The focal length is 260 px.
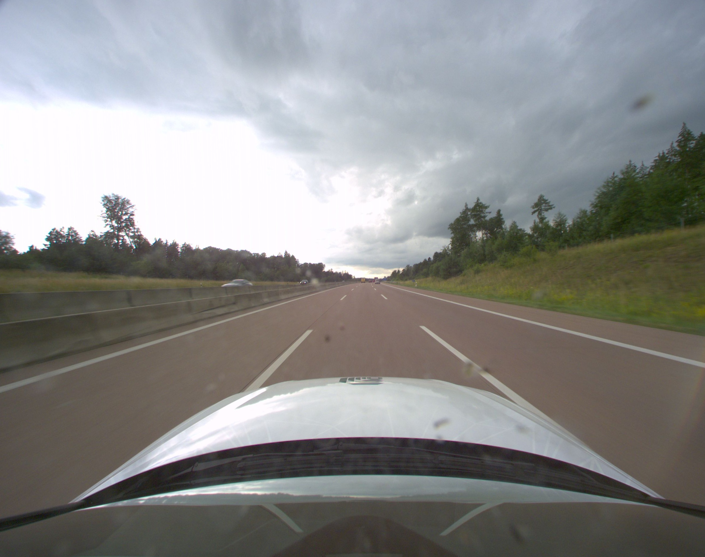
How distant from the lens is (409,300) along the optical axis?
18.9 metres

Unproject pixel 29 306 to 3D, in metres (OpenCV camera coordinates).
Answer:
(-8.52, 0.77, 6.85)

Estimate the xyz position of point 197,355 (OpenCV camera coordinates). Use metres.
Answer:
(-3.29, 1.59, 5.42)

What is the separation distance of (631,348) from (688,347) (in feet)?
3.80

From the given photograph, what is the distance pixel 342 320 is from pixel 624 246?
21241 mm

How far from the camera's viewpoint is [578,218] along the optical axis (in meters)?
34.9

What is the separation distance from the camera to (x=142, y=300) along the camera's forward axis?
10397 millimetres

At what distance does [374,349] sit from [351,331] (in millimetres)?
2093

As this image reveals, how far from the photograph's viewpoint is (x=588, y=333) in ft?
22.9

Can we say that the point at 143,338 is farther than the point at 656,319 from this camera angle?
No

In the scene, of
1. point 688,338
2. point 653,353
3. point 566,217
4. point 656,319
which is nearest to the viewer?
point 653,353

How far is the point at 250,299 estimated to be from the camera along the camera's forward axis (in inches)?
598

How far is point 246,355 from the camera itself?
211 inches

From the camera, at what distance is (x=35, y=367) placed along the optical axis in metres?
4.75

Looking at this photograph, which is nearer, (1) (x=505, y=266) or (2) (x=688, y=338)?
(2) (x=688, y=338)

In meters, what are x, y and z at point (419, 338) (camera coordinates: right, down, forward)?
(1.57, 1.54, 6.71)

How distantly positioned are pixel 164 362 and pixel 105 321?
123 inches

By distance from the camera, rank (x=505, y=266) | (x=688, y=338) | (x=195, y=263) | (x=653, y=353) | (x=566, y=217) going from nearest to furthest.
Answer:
(x=653, y=353)
(x=688, y=338)
(x=505, y=266)
(x=566, y=217)
(x=195, y=263)

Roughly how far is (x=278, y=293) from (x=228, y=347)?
14478 millimetres

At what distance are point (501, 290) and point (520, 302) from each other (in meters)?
9.43

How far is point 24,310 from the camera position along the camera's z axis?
6756 millimetres

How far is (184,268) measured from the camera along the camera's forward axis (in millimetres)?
72651

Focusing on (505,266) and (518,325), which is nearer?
(518,325)
